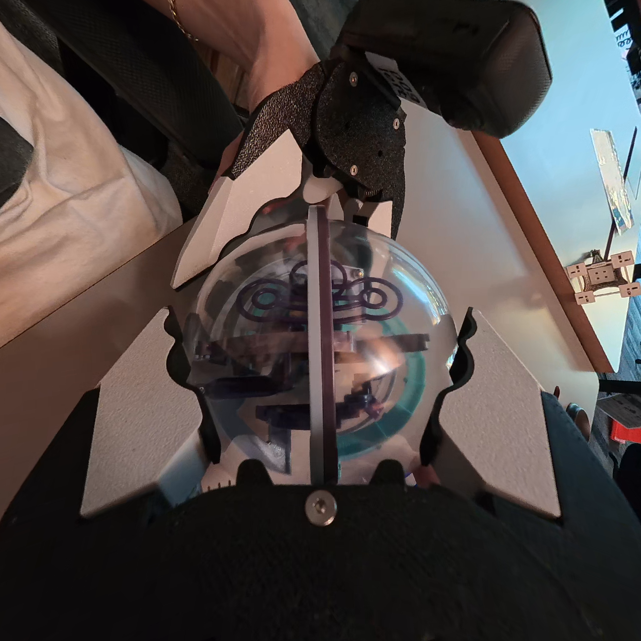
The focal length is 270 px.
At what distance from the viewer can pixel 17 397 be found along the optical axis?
0.155 metres

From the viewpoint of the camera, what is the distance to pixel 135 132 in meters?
0.740

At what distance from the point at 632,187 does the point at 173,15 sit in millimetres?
1320

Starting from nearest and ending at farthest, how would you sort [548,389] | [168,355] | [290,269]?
[168,355] → [290,269] → [548,389]

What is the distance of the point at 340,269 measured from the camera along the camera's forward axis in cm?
11.1

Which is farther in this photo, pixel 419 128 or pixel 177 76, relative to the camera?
pixel 419 128

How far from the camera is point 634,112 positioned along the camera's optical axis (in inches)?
40.28

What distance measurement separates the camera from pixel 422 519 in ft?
0.158

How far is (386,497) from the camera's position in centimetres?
5.1

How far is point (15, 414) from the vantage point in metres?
0.154

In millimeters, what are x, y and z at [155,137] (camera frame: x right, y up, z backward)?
(-499, 552, -812)

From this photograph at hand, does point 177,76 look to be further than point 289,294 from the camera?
Yes

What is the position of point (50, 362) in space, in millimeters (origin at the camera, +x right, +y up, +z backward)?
(-164, -26, -163)

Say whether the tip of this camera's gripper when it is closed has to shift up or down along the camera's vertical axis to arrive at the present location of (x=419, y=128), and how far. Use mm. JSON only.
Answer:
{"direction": "up", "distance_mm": 252}

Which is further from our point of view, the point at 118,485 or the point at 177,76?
the point at 177,76

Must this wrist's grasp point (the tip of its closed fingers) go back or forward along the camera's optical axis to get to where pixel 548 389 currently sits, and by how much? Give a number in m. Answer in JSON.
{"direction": "forward", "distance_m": 0.341}

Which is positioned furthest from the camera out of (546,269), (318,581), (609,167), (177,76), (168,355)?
(609,167)

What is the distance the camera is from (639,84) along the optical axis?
2.416 meters

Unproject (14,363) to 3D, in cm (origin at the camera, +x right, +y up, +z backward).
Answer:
(-17.7, -2.5, -15.6)

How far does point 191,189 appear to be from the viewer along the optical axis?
927 millimetres

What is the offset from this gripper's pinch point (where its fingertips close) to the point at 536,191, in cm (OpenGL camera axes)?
(39.0, 21.9, -33.4)

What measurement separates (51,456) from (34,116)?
1.019 ft

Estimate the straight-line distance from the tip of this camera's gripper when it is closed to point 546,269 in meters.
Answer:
0.592

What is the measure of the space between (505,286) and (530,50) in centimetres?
43.0

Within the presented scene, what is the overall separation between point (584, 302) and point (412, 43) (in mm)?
639

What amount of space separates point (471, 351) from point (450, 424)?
1.36 inches

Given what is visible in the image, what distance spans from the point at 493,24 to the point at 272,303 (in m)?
0.121
